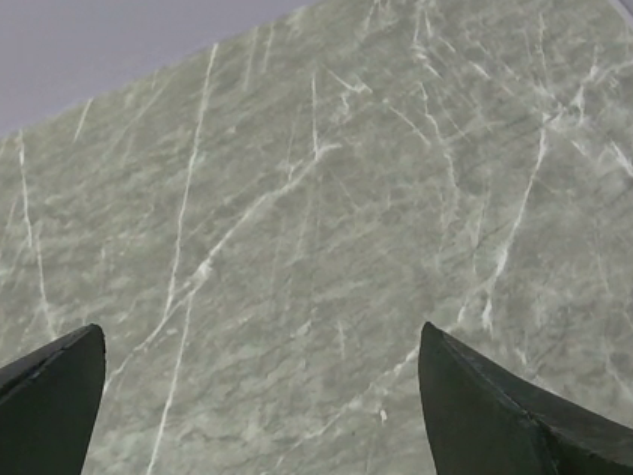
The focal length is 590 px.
Let me know the depth of pixel (275, 161). (Unit: mm) Leave out the unit.
505
Is pixel (175, 75) less than 800 mm away from where the picture was taken? True or false?
True
Tell me the distance between the camera and pixel (20, 214). (Unit: mm) Leave out the unit.
570
How far is pixel (474, 111) from where the picture was taken (mm)? Leave out the unit.
471
What is the depth value of pixel (557, 113) (mm)? Leave out the unit.
448
Say the depth of pixel (167, 196). (Unit: mm) Leave out the unit.
522
What's the z-distance of pixel (130, 160) from the camera (mm)? Leave out the unit.
562
